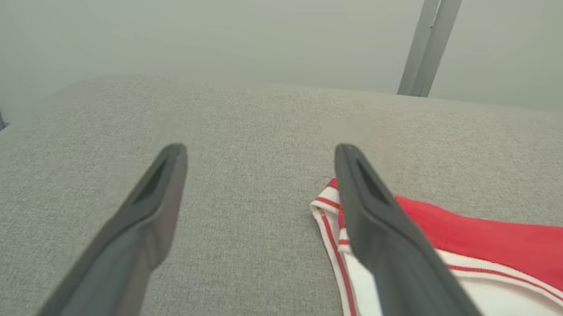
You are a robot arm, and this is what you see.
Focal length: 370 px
- closer to camera: the spot at pixel [122, 274] or the spot at pixel [266, 208]?
- The spot at pixel [122, 274] is in front.
- closer to camera: the spot at pixel [516, 220] or the spot at pixel [489, 149]?
- The spot at pixel [516, 220] is in front.
- closer to camera: the spot at pixel [420, 263] or the spot at pixel [288, 160]?
- The spot at pixel [420, 263] is in front.
- What's the length of the vector from the spot at pixel [420, 263] to the spot at pixel [516, 220], in inches?
- 11.7 in
- Estimate depth: the spot at pixel [414, 7]. (in inches)
- It's about 29.7 in away.
- Any idea how far the spot at pixel [122, 274] is from the spot at pixel [266, 208], in inches?
- I get 9.0 in.
